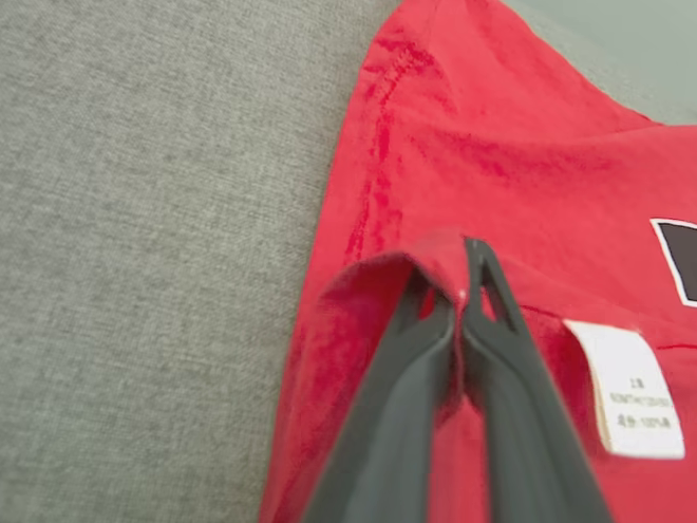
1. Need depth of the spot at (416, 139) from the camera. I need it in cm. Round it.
17 cm.
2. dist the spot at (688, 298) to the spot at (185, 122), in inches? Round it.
7 in.
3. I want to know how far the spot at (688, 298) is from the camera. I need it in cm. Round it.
18 cm.
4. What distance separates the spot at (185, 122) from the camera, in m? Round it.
0.14 m.
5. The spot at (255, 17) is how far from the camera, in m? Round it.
0.17 m.
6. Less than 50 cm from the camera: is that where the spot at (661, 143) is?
Yes.
